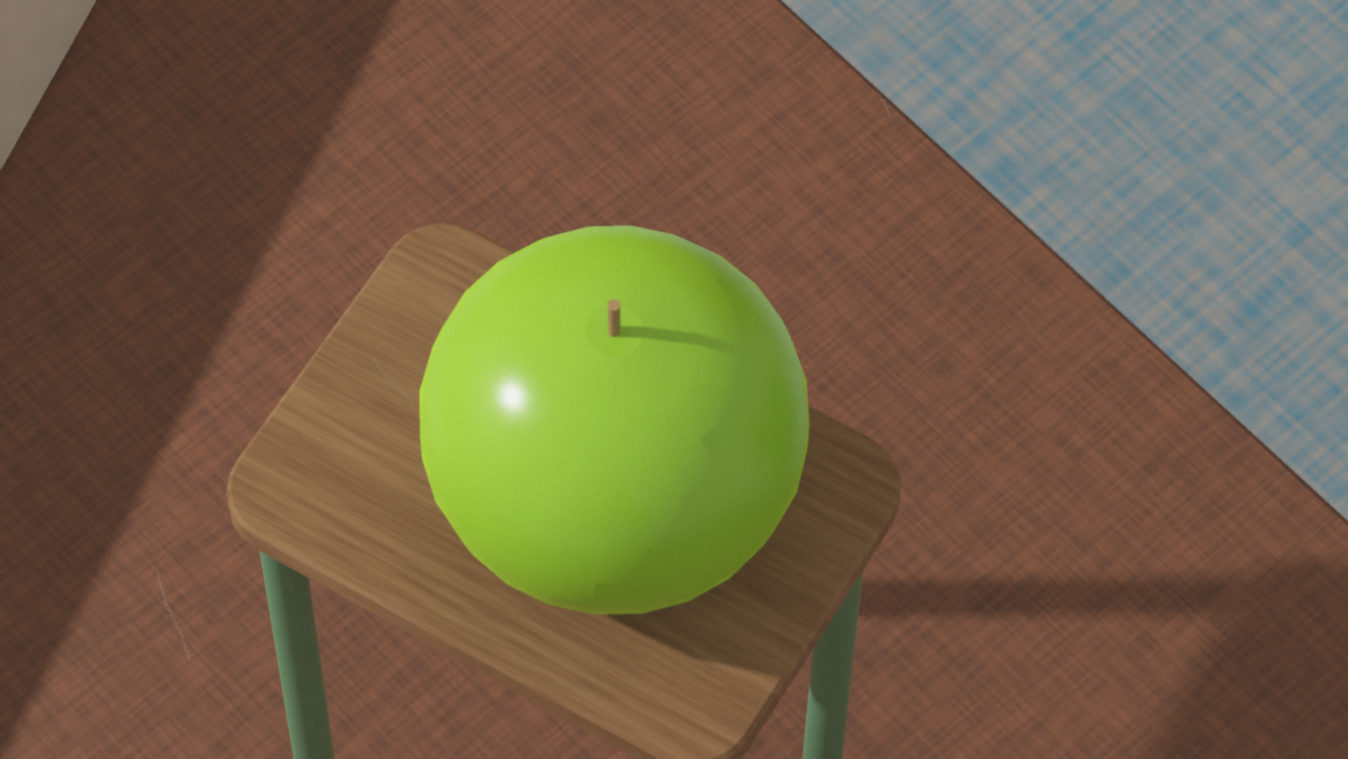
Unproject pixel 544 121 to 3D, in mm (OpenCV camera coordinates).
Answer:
(-33, -67, 1115)

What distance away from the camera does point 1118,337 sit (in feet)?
3.56

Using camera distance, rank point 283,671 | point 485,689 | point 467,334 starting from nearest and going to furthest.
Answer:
point 467,334 → point 283,671 → point 485,689

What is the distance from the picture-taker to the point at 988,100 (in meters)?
2.08

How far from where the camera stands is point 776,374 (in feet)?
2.71

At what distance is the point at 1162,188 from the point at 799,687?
1.06m

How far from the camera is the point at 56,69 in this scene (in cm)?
111.9

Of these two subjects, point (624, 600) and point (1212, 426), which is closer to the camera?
point (624, 600)

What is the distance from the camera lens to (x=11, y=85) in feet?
3.58

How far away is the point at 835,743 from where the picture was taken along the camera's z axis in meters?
0.99

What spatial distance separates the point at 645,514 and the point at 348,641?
9.68 inches

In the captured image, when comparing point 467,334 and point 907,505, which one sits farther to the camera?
point 907,505

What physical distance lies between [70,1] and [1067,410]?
0.28m

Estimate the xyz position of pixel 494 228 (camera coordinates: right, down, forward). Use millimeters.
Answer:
(-46, -38, 1100)

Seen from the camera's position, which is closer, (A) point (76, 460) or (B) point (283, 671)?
(B) point (283, 671)

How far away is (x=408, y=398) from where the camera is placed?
0.89 metres

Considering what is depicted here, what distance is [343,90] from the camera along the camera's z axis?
3.672ft

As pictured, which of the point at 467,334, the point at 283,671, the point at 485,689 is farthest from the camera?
the point at 485,689

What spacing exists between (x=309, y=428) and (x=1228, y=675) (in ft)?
0.88

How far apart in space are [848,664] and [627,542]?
0.15m

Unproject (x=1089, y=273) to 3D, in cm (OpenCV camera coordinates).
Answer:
(19.6, -5.0, 203.9)

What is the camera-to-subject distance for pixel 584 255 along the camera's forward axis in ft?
2.71

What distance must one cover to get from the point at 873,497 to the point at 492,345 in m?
0.10
